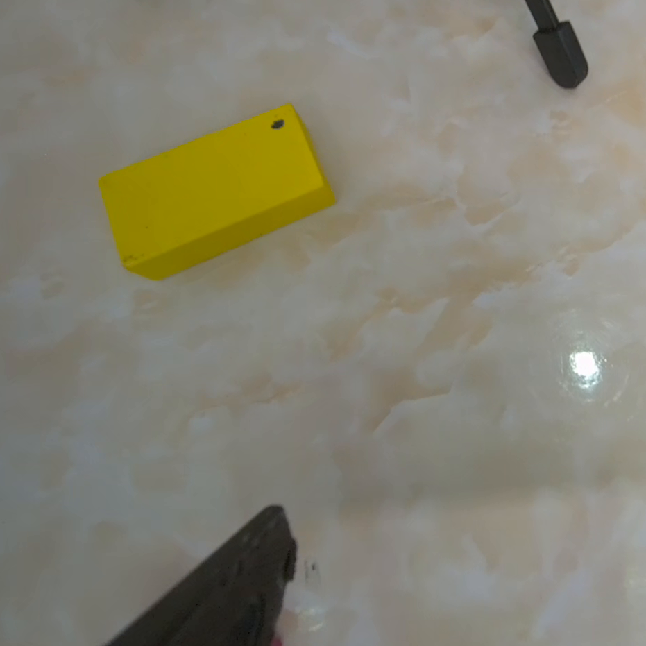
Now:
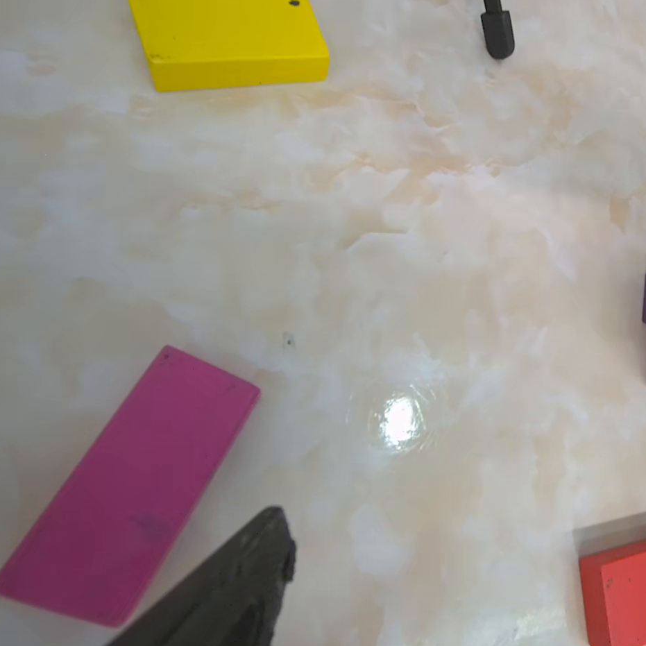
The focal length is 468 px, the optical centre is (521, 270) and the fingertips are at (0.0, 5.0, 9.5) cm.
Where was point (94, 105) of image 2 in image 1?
[101, 316]
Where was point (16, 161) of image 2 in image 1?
[38, 401]
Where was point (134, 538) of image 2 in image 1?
out of view
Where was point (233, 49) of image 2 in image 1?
[209, 218]
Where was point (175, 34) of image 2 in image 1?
[147, 222]
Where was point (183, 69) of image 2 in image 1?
[161, 260]
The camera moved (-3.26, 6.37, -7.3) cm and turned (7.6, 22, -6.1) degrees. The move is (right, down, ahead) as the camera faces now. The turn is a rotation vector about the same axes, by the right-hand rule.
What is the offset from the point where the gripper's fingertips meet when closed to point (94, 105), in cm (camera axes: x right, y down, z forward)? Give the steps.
In image 1: (101, 316)
Lens distortion: small
Without the rotation = (101, 316) rotated by (-7.6, -22, 6.1) degrees = (-466, 343)
Shift in x = -466 − 94 = -560 px
Pixels from centre = -466 − 521 = -987 px
Depth = (focal length × move right − pixels from centre × move ahead) / shift = (468 × (-3.26) − (-987) × (-7.3)) / (-560) = (-1525.68 − 7205.1) / (-560) = -8730.78 / (-560) = 15.6 cm
Right of the camera ≈ -14.3 cm
Down from the camera ≈ -5.1 cm
Offset = (right, down, depth) − fingertips = (-14.3, -5.1, 15.6) − (0.0, 5.0, 9.5) = (-14.3, -10.1, 6.1) cm
Is that point where the fingertips would close? no
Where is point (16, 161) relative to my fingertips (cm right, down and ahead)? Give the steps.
In image 1: (38, 401)
Lens distortion: small
Without the rotation = (38, 401) rotated by (-7.6, -22, 6.1) degrees = (-747, 506)
Shift in x = -747 − 16 = -763 px
Pixels from centre = -747 − 521 = -1268 px
Depth = (focal length × move right − pixels from centre × move ahead) / shift = (468 × (-3.26) − (-1268) × (-7.3)) / (-763) = (-1525.68 − 9256.4) / (-763) = -10782.08 / (-763) = 14.1 cm
Right of the camera ≈ -15.3 cm
Down from the camera ≈ -3.1 cm
Offset = (right, down, depth) − fingertips = (-15.3, -3.1, 14.1) − (0.0, 5.0, 9.5) = (-15.3, -8.1, 4.6) cm
Is that point where the fingertips would close? no
